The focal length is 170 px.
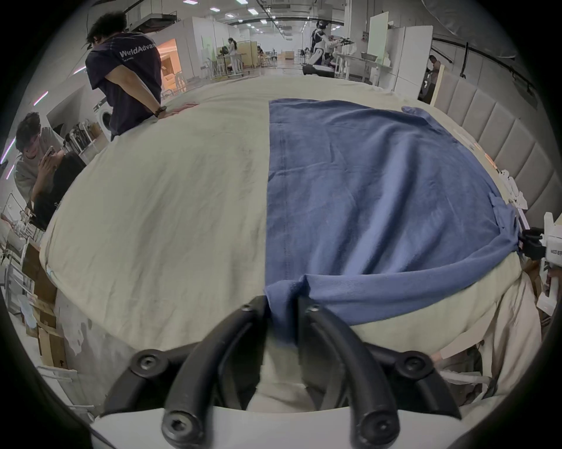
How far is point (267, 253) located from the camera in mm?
140

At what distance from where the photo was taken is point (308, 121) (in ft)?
0.885

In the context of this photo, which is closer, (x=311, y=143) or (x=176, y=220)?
(x=176, y=220)

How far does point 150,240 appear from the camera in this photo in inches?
5.86

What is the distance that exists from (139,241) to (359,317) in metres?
0.238

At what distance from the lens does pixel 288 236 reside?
148mm

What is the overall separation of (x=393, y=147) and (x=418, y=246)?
205mm

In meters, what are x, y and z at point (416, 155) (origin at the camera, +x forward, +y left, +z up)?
(0.228, -0.255, 0.133)

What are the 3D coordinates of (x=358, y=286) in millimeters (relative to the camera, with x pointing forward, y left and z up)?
(114, -59, -47)

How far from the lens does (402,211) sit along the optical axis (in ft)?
0.517

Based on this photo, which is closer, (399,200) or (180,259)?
(180,259)

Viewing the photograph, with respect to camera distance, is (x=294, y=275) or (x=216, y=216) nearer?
(x=294, y=275)

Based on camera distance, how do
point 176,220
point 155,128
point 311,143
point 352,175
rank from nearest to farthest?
point 176,220 < point 352,175 < point 311,143 < point 155,128

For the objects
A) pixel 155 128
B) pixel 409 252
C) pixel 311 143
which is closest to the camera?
pixel 409 252

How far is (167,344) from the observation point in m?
0.096

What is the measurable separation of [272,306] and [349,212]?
11.4 centimetres

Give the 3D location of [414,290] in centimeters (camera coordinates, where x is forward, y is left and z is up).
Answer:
(10.8, -11.6, -5.7)

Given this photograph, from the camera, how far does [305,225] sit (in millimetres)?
154

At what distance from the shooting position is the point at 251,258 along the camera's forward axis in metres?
0.139

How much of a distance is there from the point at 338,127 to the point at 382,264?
0.832 ft

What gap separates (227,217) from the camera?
16.0 centimetres

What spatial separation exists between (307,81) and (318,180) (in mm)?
682

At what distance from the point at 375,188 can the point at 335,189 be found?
0.055 metres
